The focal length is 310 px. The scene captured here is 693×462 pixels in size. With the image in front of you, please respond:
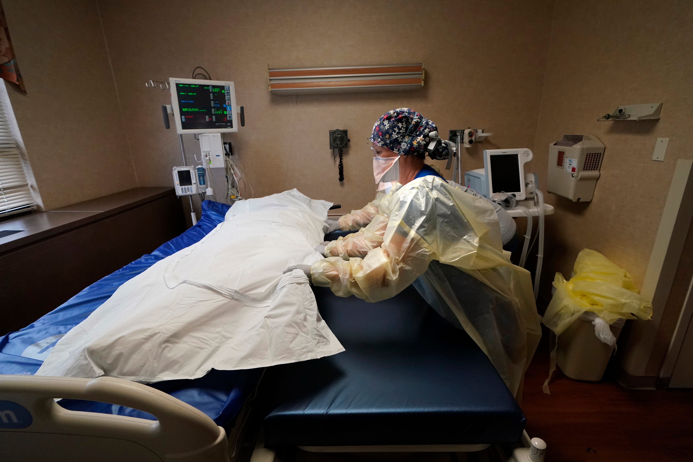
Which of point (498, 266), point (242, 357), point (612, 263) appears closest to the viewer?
point (242, 357)

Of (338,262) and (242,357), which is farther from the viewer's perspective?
(338,262)

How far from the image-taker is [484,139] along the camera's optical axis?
2588 millimetres

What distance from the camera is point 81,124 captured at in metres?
2.34

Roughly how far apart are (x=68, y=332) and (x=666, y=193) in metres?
2.47

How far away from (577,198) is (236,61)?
2632mm

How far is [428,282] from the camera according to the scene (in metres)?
1.20

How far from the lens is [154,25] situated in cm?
244

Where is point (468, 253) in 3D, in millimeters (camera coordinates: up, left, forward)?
(-70, -386, 987)

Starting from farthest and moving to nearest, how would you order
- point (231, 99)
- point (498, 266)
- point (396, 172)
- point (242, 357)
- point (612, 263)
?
point (231, 99), point (612, 263), point (396, 172), point (498, 266), point (242, 357)

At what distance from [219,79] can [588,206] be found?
9.28ft

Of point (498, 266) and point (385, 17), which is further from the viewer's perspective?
point (385, 17)

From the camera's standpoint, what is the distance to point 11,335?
1101 millimetres

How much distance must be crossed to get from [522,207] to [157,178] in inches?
116

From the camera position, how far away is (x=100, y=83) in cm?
249

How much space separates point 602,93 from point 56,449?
2.79m

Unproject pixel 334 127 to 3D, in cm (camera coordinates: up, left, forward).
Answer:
(86, 10, 261)

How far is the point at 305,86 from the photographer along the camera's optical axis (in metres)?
2.41

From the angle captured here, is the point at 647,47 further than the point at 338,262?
Yes

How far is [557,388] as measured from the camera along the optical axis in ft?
5.62

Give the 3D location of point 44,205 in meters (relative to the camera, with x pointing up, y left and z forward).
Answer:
(0.17, 2.01, 2.09)

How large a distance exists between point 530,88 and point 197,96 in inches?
98.9

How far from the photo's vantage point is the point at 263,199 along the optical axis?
6.95 feet
